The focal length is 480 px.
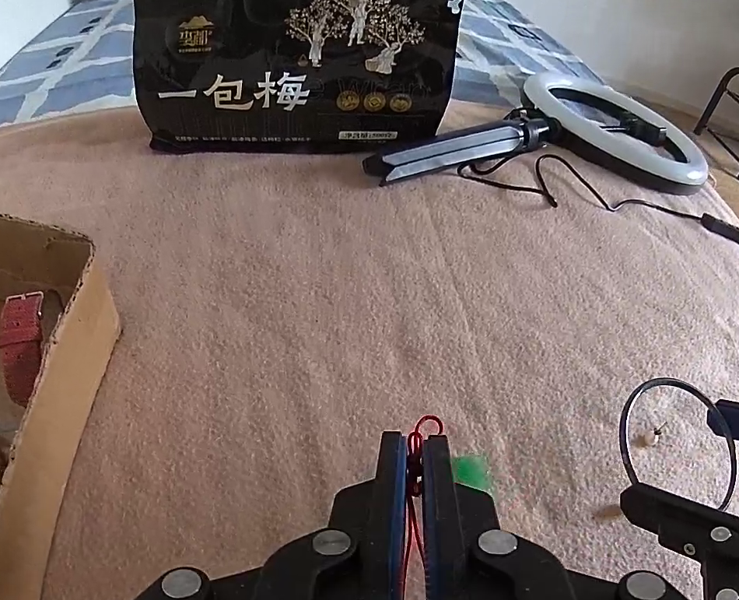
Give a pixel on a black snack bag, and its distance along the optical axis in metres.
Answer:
(300, 61), 0.316 metres

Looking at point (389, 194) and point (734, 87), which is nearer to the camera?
point (389, 194)

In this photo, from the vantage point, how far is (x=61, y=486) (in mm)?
172

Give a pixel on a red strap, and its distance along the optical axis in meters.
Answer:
(20, 342), 0.158 meters

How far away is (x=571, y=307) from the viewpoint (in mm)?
301

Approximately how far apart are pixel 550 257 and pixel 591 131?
7.89 inches

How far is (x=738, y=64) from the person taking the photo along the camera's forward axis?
1.504 m

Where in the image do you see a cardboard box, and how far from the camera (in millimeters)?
[75, 349], 179 millimeters

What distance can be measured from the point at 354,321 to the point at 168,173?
192 millimetres

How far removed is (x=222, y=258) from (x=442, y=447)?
21.2 cm

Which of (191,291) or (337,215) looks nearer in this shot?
(191,291)

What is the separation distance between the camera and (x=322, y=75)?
32.3cm

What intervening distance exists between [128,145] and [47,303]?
0.180 m

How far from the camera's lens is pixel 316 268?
0.950 feet

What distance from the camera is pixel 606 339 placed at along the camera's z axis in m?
0.284

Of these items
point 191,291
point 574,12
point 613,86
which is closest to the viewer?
point 191,291

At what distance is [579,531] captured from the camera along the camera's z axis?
19.8 cm

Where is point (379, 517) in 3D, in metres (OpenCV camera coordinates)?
(0.001, 0.042, 0.085)

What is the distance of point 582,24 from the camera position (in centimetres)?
142.9

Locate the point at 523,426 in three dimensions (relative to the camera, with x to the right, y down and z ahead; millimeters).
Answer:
(80, 66, 236)

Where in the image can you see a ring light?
(615, 131)
